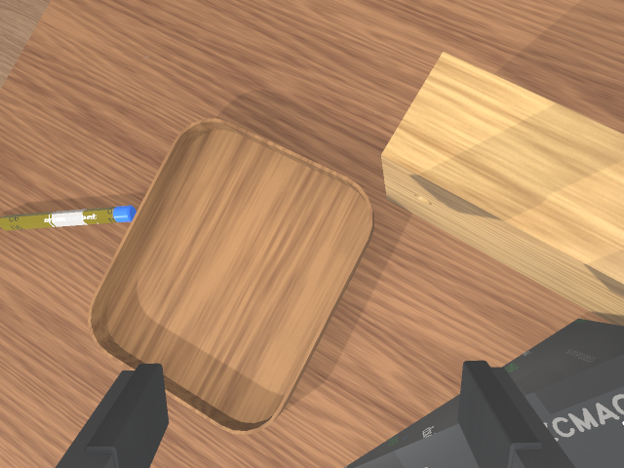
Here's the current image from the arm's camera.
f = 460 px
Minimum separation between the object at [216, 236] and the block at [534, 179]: 0.4 in
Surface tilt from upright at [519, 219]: 90°
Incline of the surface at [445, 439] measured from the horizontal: 27°
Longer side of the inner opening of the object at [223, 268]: 5.5 in
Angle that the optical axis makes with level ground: 77°
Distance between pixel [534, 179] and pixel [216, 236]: 6.6 in
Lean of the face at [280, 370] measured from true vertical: 90°
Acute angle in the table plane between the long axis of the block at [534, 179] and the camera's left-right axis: 32°
